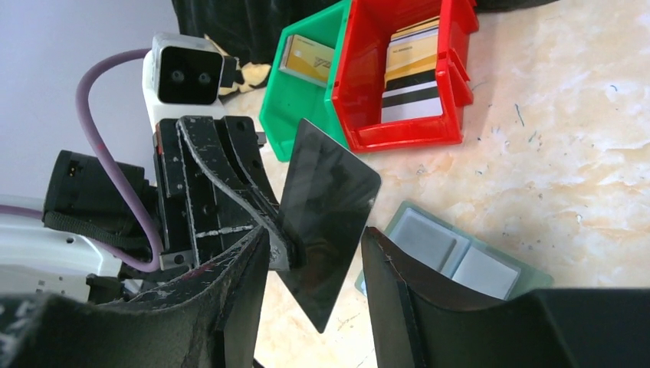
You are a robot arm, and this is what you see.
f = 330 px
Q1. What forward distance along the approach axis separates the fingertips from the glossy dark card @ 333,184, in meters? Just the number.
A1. 0.006

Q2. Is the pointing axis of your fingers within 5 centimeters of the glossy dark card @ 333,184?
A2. Yes.

